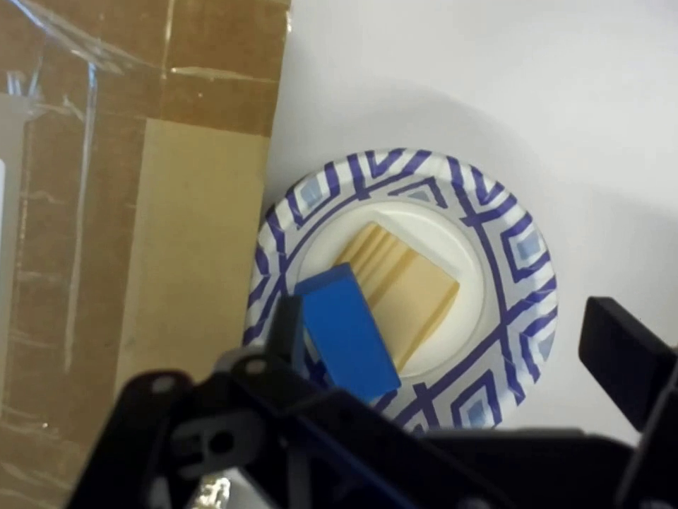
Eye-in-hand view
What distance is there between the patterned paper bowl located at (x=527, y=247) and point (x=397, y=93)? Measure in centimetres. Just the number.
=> 10.0
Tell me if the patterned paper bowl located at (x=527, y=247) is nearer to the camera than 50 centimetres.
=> Yep.
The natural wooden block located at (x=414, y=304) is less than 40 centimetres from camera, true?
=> Yep.
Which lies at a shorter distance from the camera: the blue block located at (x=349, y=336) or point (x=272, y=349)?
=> point (x=272, y=349)
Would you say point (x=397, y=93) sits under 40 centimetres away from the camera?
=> Yep.
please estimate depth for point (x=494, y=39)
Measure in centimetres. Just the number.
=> 25.7
